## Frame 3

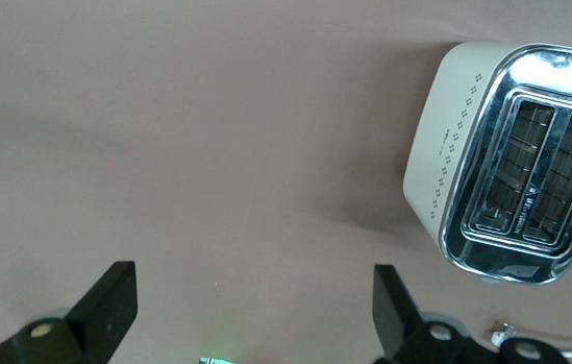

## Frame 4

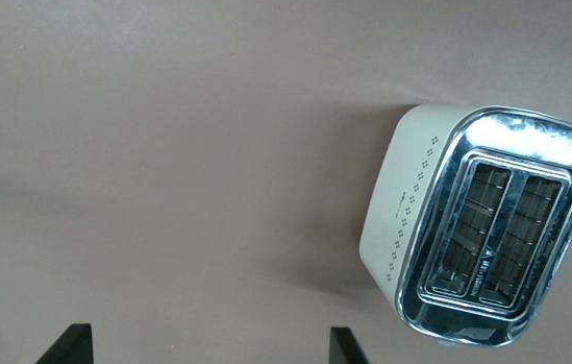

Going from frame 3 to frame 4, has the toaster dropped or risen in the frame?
Dropped
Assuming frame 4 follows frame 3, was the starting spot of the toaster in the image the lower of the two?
No
